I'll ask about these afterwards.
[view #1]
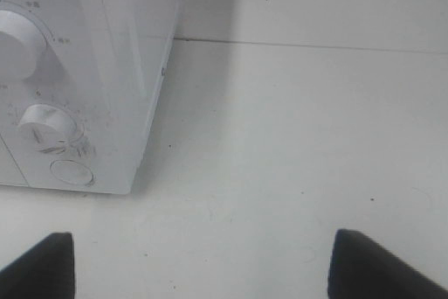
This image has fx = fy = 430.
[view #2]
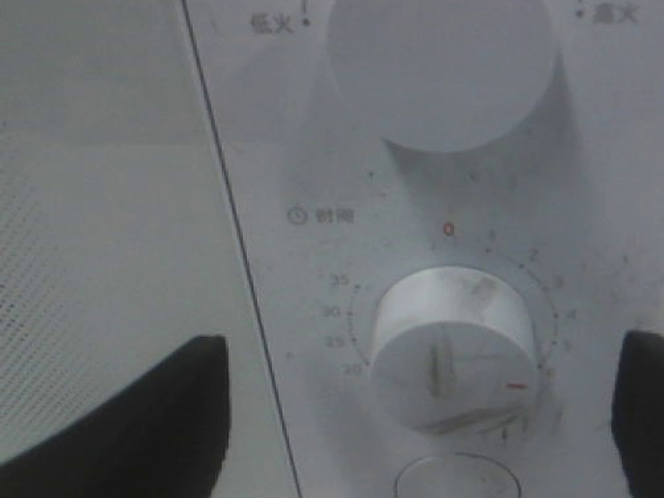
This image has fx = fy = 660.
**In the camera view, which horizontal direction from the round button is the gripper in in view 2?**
Left

